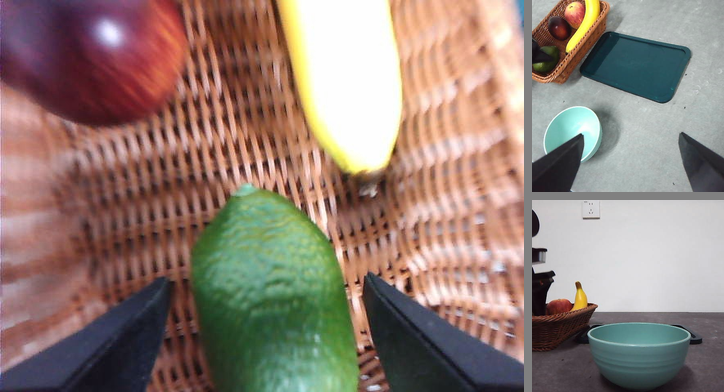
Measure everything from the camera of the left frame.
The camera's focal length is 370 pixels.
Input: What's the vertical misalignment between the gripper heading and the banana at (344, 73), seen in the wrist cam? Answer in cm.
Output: 6.6cm up
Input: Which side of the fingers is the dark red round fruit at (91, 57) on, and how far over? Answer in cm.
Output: 5.2cm to the left
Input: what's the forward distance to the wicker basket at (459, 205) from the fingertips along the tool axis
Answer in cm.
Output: 2.2cm
